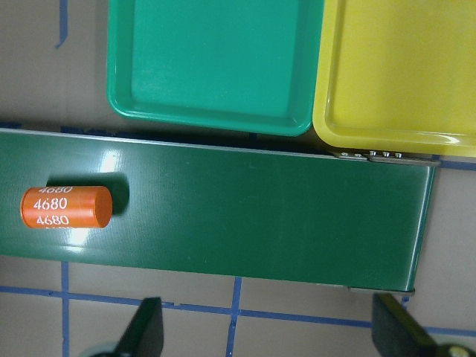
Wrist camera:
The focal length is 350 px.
how much do we translate the arm in the plane normal to the approach direction to target the orange cylinder at <58, 206>
I need it in inches.
Answer:
Left 8.1 inches / up 0.2 inches.
